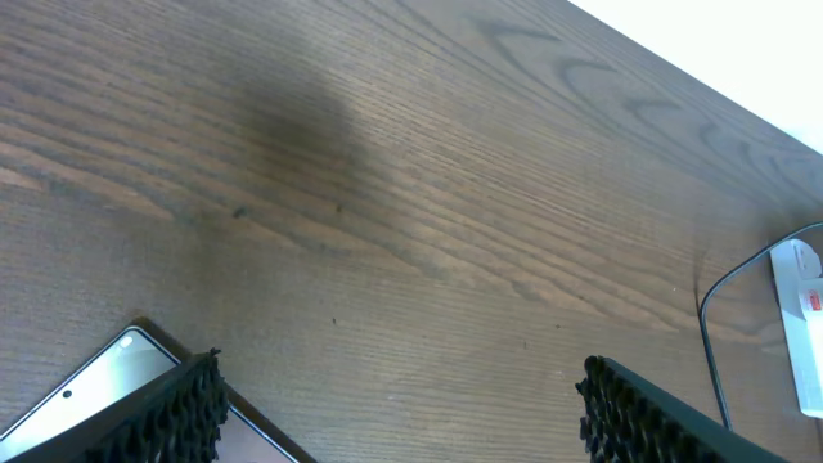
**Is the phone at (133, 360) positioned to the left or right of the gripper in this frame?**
Should be left.

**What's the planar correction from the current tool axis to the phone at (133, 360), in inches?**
Move 5.4 inches left and 2.9 inches down.

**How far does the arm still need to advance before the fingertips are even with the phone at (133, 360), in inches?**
The phone at (133, 360): 3.3 inches.

